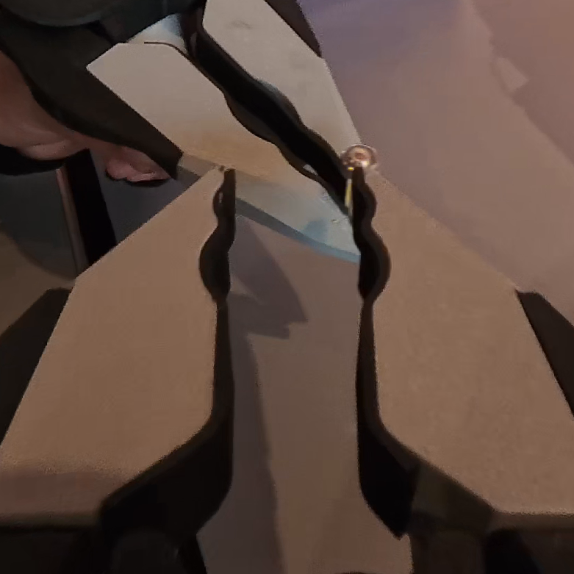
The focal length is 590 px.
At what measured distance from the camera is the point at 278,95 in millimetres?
179

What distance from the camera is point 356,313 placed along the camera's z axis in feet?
0.83

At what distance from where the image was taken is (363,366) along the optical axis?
8.2cm

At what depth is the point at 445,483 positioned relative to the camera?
2.69 inches

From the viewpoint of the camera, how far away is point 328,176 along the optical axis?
18.2 cm

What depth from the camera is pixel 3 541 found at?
0.210ft

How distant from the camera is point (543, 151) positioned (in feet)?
0.97

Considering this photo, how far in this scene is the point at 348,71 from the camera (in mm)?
340

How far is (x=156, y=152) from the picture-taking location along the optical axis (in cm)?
16.9

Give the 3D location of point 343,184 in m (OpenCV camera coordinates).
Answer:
(0.018, -0.032, 0.175)

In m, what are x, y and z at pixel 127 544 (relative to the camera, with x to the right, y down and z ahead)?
(-0.016, 0.025, 0.063)
